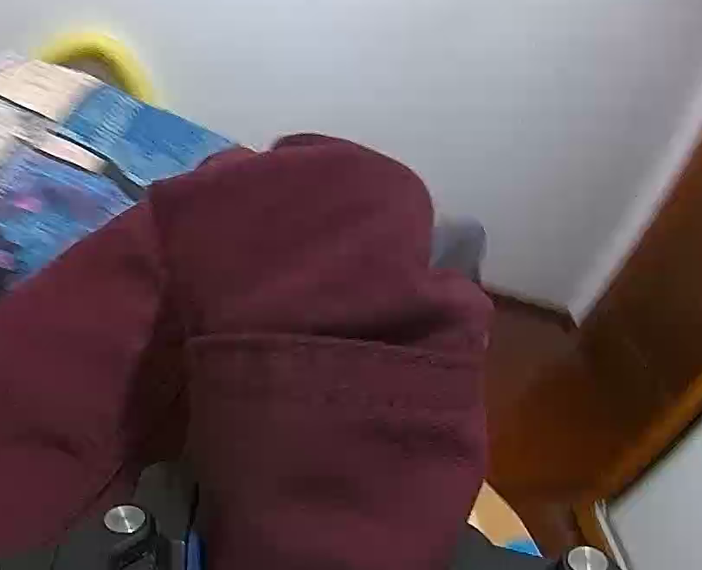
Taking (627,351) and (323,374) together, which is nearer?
(323,374)

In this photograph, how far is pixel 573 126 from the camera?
5.700ft

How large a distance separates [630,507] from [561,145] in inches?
48.16

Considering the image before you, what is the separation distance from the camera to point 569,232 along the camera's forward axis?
6.706 ft

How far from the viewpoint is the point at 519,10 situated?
1.429m

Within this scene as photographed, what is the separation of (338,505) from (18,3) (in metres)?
1.524

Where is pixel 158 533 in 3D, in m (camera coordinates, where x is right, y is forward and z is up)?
(-0.029, 0.072, -0.039)

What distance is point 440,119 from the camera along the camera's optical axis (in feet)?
5.279

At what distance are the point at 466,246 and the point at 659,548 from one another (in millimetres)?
1024

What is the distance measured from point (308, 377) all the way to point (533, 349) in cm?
208.0

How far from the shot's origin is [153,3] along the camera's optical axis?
1.185m

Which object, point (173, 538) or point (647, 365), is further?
point (647, 365)

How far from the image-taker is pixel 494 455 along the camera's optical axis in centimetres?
140.0

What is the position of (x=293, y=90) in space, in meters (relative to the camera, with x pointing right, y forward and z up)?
(-0.155, 1.443, 0.556)

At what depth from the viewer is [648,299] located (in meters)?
1.930

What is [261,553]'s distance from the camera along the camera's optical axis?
6.7 centimetres

